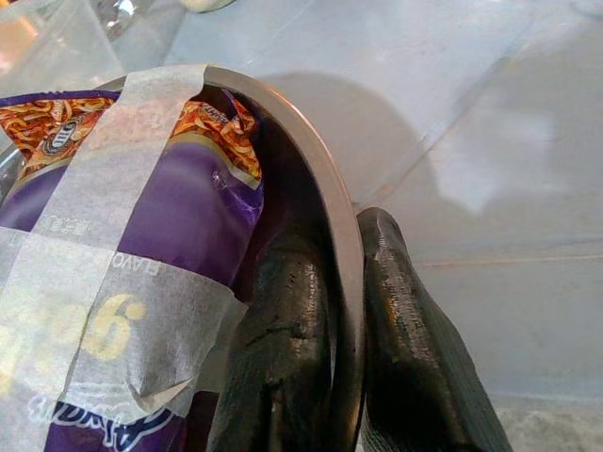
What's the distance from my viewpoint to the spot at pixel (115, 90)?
Around 12.6cm
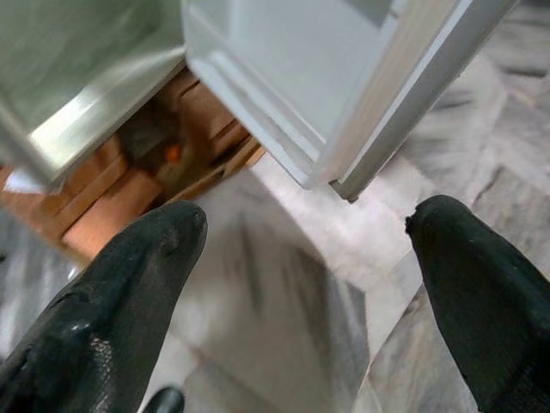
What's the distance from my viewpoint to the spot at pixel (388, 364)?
Around 75.7cm
